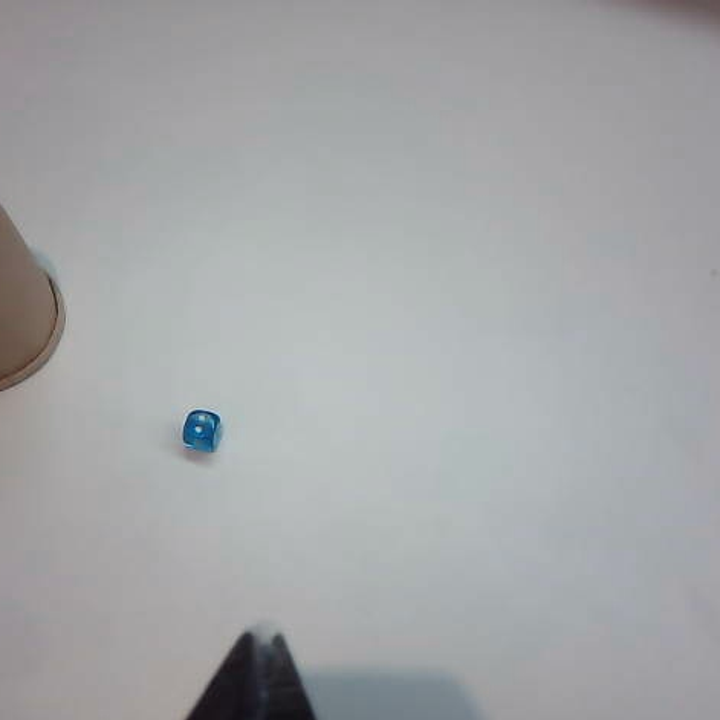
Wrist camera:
Lining my fingers up with the blue cube takes a sideways move of 3.8 cm to the left.
The distance from the camera to the blue cube is 25.2 cm.
